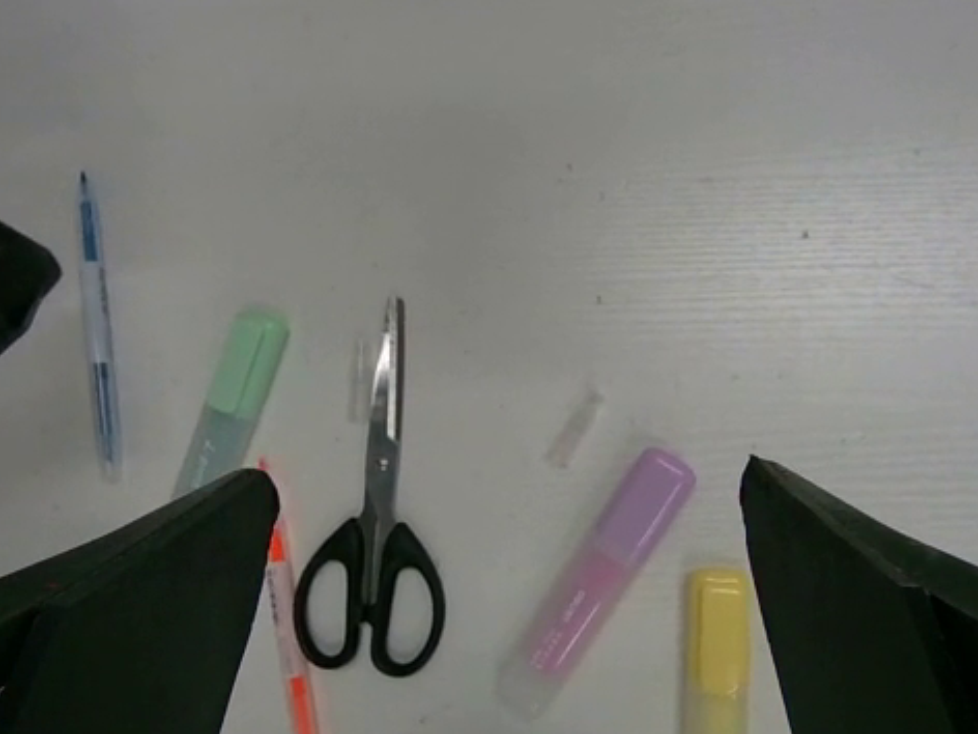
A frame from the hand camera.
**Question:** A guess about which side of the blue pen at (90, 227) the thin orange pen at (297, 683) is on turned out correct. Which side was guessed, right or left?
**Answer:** right

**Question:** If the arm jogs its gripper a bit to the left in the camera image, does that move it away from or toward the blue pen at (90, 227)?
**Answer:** toward

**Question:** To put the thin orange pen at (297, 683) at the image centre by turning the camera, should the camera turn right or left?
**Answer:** left

